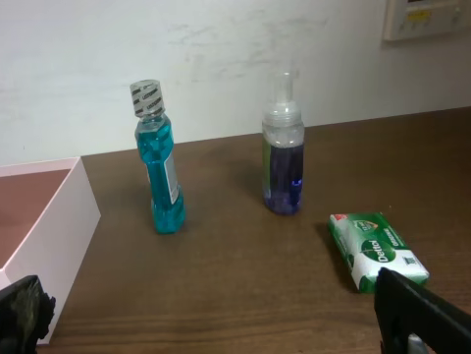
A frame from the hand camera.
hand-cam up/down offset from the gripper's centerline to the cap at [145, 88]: 1.8 cm up
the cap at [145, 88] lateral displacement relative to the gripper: 5.3 cm left
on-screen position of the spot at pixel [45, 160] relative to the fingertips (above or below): above
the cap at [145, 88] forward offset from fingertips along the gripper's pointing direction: 25.7 cm
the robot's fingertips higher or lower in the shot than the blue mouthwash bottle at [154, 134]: lower
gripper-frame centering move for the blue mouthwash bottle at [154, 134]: 4.4 cm left, then 2.6 cm down
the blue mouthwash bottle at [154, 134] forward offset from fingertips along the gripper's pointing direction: 24.3 cm
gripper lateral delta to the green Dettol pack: 15.9 cm right
